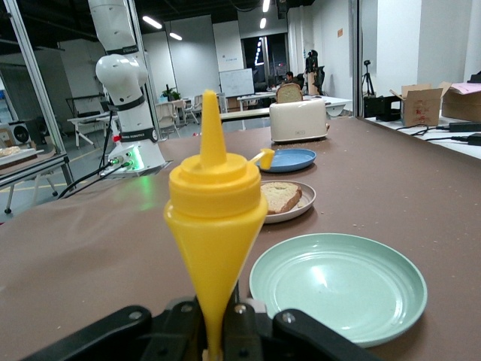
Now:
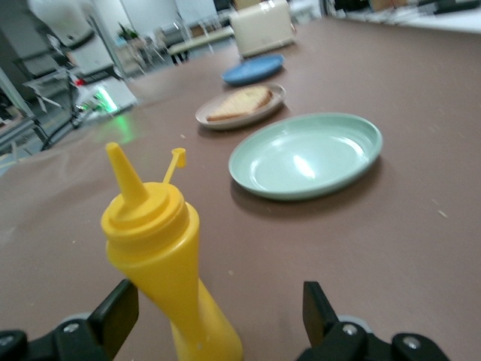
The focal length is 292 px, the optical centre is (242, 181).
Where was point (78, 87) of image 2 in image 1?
[115, 142]
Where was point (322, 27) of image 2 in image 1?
[354, 129]
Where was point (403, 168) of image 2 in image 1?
[453, 335]
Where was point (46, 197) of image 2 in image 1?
[48, 255]
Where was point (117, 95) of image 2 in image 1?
[148, 157]
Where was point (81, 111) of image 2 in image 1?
[110, 165]
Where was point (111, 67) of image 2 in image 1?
[150, 130]
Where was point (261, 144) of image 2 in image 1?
[287, 255]
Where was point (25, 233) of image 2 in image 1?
[11, 299]
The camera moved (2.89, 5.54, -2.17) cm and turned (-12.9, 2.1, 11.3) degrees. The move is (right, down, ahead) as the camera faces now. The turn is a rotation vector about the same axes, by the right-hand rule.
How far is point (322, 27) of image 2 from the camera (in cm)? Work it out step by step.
Same point in image 1: (354, 129)
Lens distortion: small
Corrected for the turn = (354, 129) rotated by (12.9, -2.1, -11.3) degrees = (330, 37)
Parallax in y = 37 - 27 = 10 px
Pixels from centre = 37 - 181 = -144 px
Depth = (focal length * move down - pixels from centre * move ahead) / parallax = (292 * 5.54 - (-144) * (-2.17)) / 10 = (1617.68 - 312.48) / 10 = 1305.2 / 10 = 130.5 cm
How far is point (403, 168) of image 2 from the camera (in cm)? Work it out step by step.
Same point in image 1: (453, 335)
Lens distortion: small
Corrected for the turn = (453, 335) rotated by (12.9, -2.1, -11.3) degrees = (441, 219)
Parallax in y = 219 - 168 = 51 px
Pixels from centre = 219 - 181 = 38 px
Depth = (focal length * move down - pixels from centre * move ahead) / parallax = (292 * 5.54 - 38 * (-2.17)) / 51 = (1617.68 - (-82.46)) / 51 = 1700.14 / 51 = 33.3 cm
